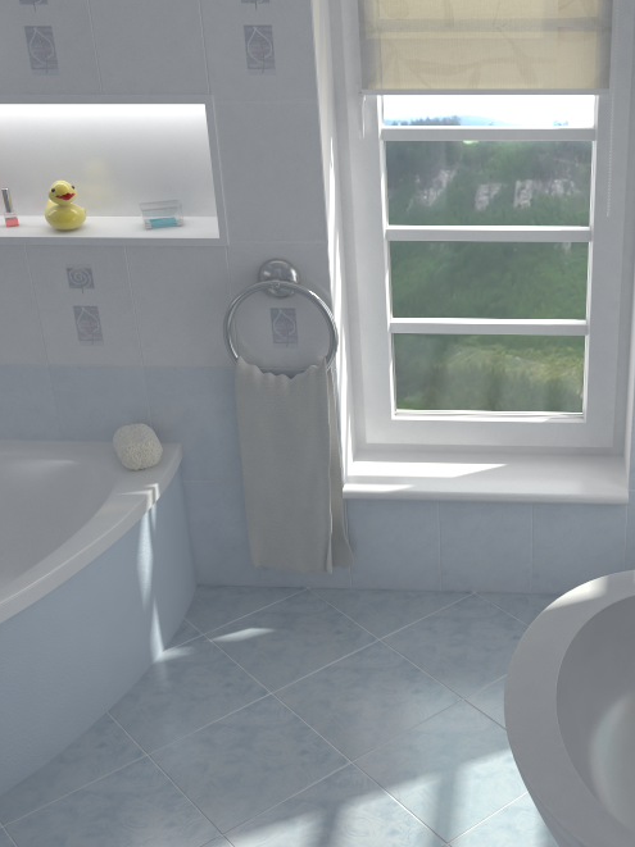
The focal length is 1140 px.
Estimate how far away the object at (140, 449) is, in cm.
293.3
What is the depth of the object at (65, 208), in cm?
284.8
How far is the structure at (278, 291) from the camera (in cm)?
284.2
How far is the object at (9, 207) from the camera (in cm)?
288.0
